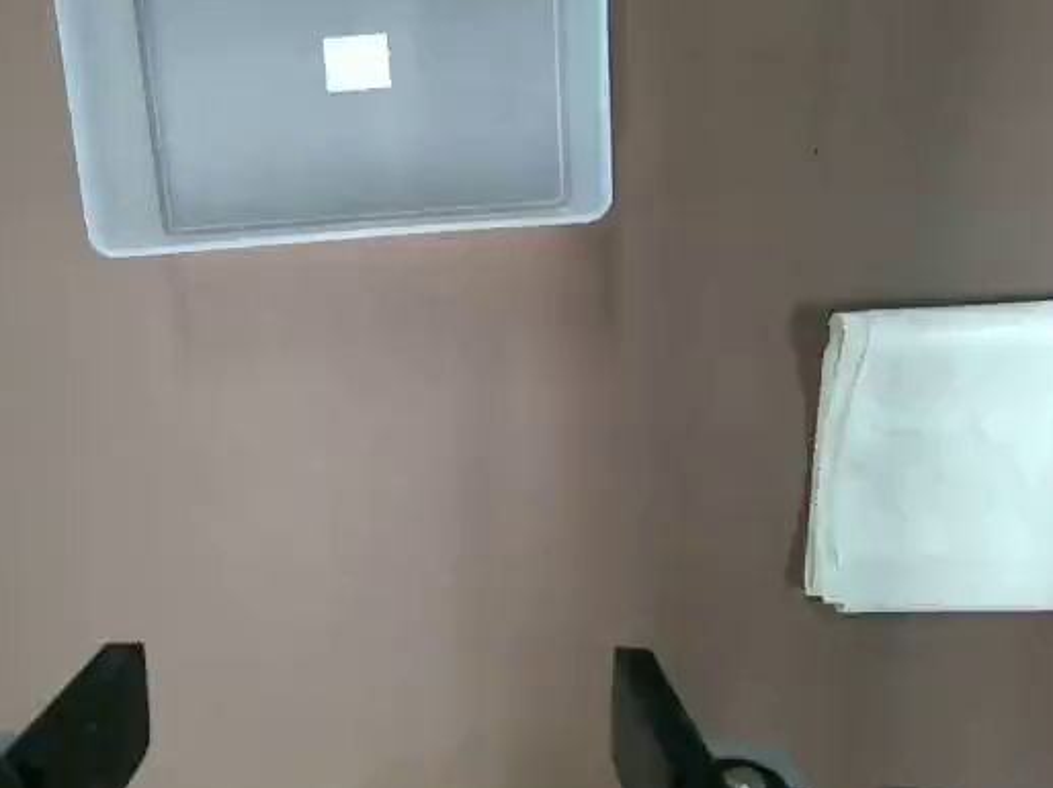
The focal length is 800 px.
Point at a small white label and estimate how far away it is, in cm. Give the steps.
Pixel: (357, 62)
Opposite edges: (327, 66), (390, 60)
Size in pixels = sqrt((390 - 327)^2 + (66 - 60)^2) = 63 px
Real size ≈ 4.5 cm
Distance from the camera = focal length * real size / size in pixels = 800 * 4.5 / 63 = 57.1 cm
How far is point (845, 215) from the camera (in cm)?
56.8
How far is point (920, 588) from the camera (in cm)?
61.5
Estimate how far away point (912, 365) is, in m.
0.58
